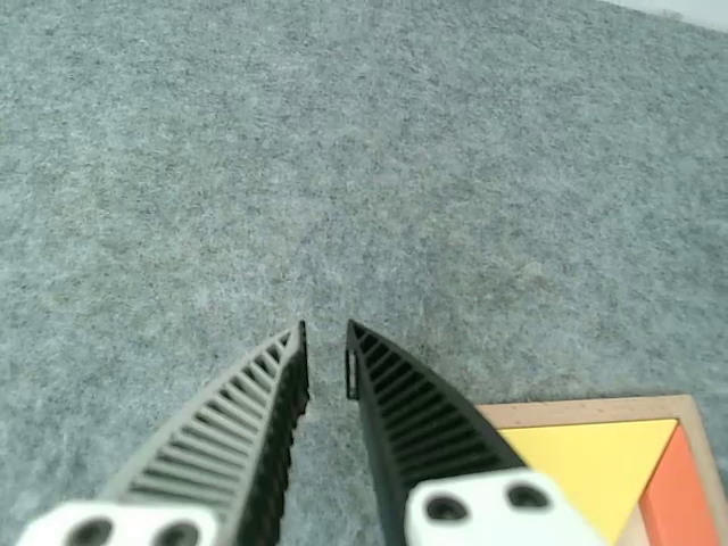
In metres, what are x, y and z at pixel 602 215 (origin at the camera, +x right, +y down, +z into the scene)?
(0.128, -0.031, 0.274)

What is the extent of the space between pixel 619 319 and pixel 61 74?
11.66 inches

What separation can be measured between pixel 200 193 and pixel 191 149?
1.00 inches

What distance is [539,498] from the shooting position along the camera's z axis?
0.248 ft

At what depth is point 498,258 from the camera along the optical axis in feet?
0.823

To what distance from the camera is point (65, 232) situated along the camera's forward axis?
0.218m

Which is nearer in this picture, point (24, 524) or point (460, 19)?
point (24, 524)

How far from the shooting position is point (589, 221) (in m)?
0.271

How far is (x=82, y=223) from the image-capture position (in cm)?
22.1

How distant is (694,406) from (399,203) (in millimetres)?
161

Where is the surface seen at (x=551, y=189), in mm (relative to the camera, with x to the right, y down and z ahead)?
(101, -45, 275)

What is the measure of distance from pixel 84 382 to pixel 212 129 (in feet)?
0.428

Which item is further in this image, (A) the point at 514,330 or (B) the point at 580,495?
(A) the point at 514,330

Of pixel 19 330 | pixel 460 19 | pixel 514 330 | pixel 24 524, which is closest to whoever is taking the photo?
pixel 24 524

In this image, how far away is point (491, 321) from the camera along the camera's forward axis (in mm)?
236

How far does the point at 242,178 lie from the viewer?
245mm

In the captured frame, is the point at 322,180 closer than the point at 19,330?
No

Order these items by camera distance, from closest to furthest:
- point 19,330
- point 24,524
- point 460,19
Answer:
point 24,524
point 19,330
point 460,19

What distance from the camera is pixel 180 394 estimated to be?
200 mm

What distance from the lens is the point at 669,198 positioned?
0.288 m

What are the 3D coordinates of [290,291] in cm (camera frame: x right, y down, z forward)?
(-3.1, 0.8, 22.5)

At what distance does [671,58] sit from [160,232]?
0.338 m

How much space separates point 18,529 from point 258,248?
0.134m
